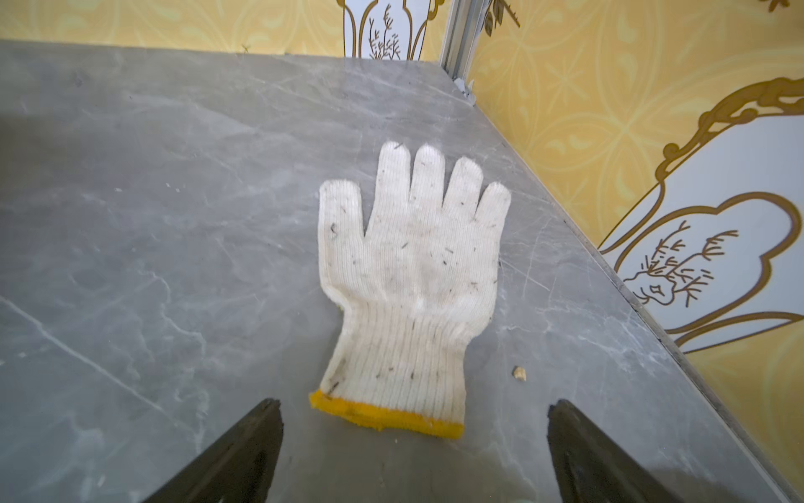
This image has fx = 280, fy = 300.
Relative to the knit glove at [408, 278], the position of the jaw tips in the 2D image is lower.
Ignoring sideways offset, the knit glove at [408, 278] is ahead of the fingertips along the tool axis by 0.102m.
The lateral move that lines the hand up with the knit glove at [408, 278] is 0.002m to the left.
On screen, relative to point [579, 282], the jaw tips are lower.
